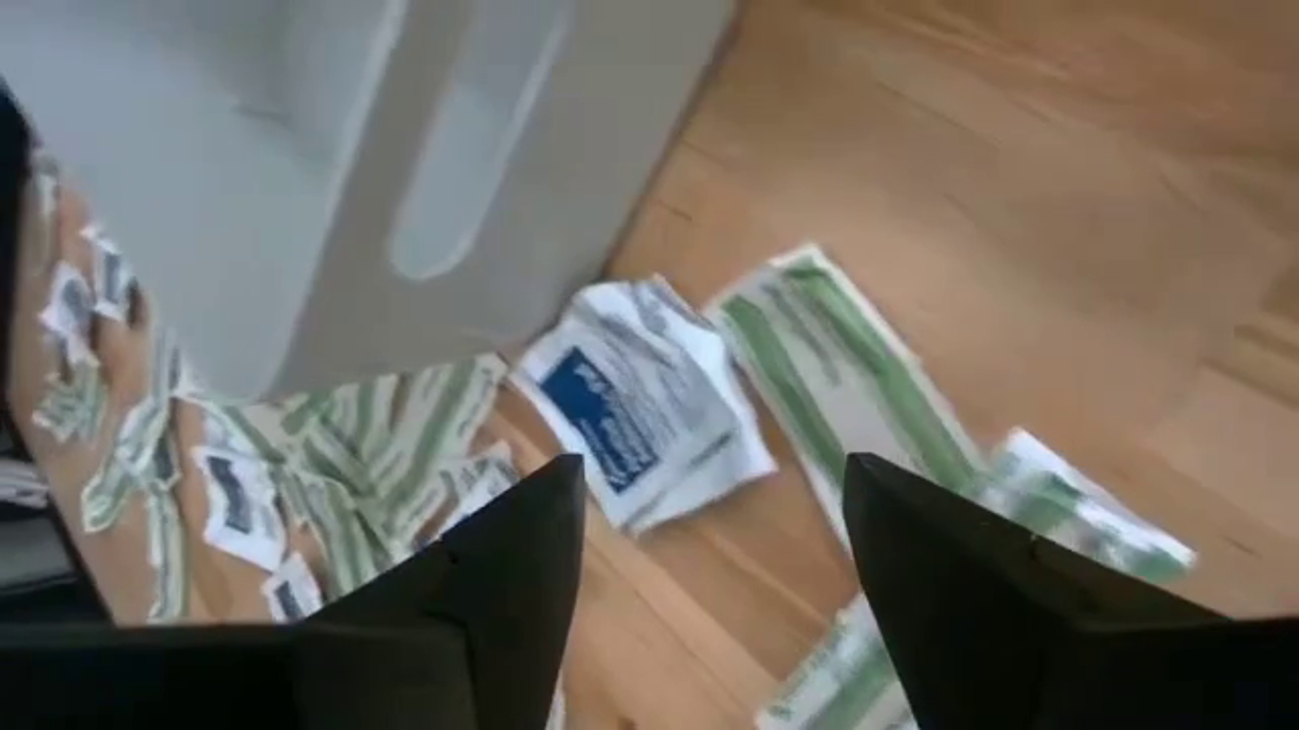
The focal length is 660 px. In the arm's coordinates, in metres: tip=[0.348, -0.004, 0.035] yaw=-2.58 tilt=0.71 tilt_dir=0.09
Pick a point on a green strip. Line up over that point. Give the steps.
Green strip: at (843, 386)
Going straight down, the gripper lands at: (829, 443)
Error right in the picture ≈ 0.003 m
Error up in the picture ≈ 0.012 m
Picture right, in the arm's axes = (cos(yaw), sin(yaw)) = (cos(-2.58), sin(-2.58)) = (-0.846, -0.533)
Picture up, in the arm's axes = (-sin(yaw), cos(yaw)) = (0.533, -0.846)
Move = error right × picture right + error up × picture up = 0.003 × (-0.846, -0.533) + 0.012 × (0.533, -0.846) = (0.004, -0.012) m
Target = tip + move = (0.348, -0.004) + (0.004, -0.012) = (0.352, -0.016) m
Distance to move = √(0.004² + (-0.012)²) = 0.013 m
Already lined up (within 0.02 m)? 0.013 < 0.02, so yes
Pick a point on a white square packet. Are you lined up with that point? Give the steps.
White square packet: at (648, 406)
Going straight down, the gripper lands at: (829, 443)
Error right in the picture ≈ -0.048 m
Error up in the picture ≈ 0.005 m
Picture right, in the arm's axes = (cos(yaw), sin(yaw)) = (cos(-2.58), sin(-2.58)) = (-0.846, -0.533)
Picture up, in the arm's axes = (-sin(yaw), cos(yaw)) = (0.533, -0.846)
Move = error right × picture right + error up × picture up = -0.048 × (-0.846, -0.533) + 0.005 × (0.533, -0.846) = (0.043, 0.021) m
Target = tip + move = (0.348, -0.004) + (0.043, 0.021) = (0.391, 0.017) m
Distance to move = √(0.043² + 0.021²) = 0.048 m
Lined up (within 0.02 m)? 0.048 ≥ 0.02, so no
